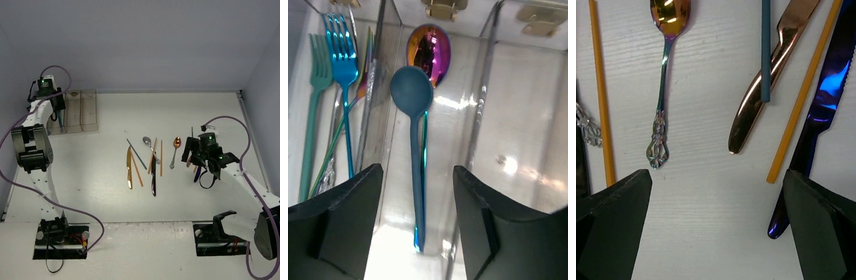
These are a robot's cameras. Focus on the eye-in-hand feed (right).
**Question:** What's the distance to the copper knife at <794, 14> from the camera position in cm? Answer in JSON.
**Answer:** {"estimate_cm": 19.8}

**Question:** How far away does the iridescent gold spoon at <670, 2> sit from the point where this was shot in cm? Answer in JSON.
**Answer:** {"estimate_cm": 19.9}

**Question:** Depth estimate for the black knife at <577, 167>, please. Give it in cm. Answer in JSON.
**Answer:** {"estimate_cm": 25.8}

